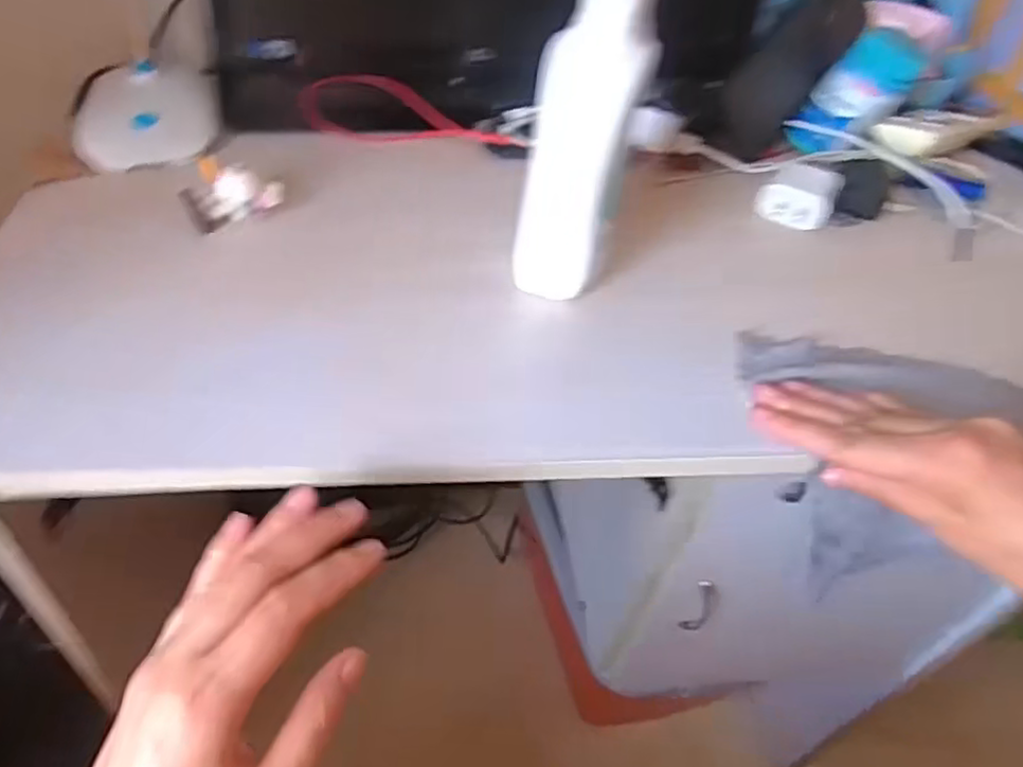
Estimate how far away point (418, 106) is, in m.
0.567
